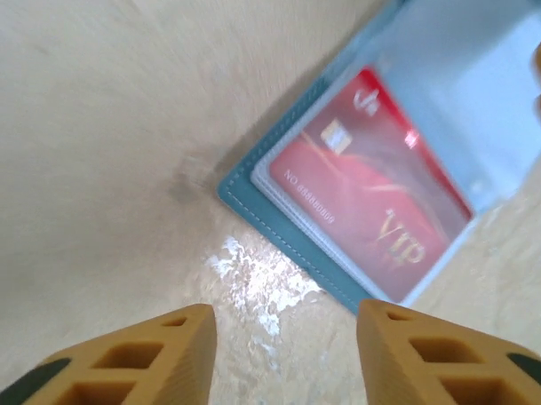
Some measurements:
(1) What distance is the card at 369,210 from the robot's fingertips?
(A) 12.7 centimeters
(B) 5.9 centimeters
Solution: (B) 5.9 centimeters
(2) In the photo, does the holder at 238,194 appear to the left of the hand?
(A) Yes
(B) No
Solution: (A) Yes
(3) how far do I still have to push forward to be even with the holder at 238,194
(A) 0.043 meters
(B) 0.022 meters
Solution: (A) 0.043 meters
